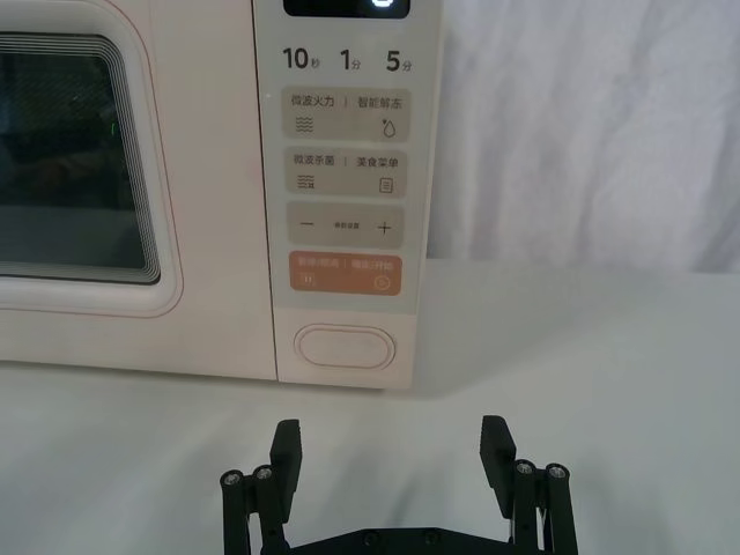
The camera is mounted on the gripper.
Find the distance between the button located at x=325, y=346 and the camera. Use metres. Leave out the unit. 0.260
